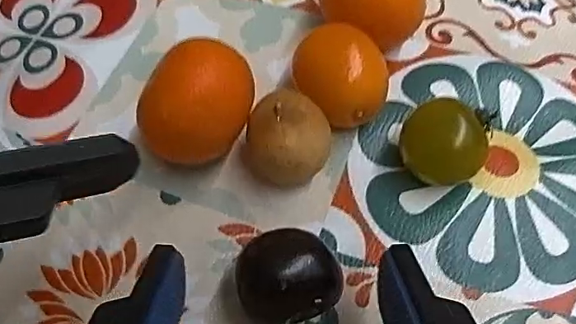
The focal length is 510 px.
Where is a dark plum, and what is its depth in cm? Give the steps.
Pixel: (288, 275)
Edges: (236, 292), (336, 259)
Size in the image = √((336 - 236)² + (292 - 259)²) = 105 px
Actual size ≈ 2.7 cm
Distance = focal length · actual size / size in the image = 510 · 2.7 / 105 = 13.1 cm
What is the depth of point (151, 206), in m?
0.162
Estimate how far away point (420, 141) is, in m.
0.149
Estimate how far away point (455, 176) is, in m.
0.146
